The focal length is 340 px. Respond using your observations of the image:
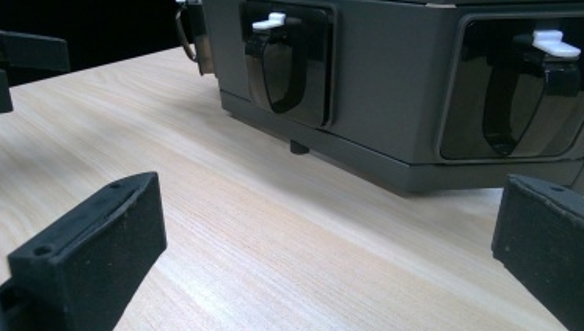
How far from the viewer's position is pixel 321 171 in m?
0.269

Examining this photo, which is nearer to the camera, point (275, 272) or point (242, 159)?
point (275, 272)

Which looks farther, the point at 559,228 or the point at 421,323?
the point at 421,323

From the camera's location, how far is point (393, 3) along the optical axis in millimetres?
191

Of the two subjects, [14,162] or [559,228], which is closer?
[559,228]

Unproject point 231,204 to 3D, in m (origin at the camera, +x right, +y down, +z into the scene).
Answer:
(-0.042, 0.027, 0.236)

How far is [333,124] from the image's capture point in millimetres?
259

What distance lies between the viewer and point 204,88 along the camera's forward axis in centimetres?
43.3

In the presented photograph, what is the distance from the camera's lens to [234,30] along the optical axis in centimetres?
29.2

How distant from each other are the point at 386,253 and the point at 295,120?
0.122 metres

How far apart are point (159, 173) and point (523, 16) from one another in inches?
10.22

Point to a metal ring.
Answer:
(186, 24)

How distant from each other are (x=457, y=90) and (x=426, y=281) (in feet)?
0.361

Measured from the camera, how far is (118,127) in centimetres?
34.2

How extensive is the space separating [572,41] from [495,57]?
39 mm

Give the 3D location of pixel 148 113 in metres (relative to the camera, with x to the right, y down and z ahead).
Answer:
(-0.155, -0.056, 0.368)

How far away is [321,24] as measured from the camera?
8.65 inches

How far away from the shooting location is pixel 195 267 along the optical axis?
0.191 m
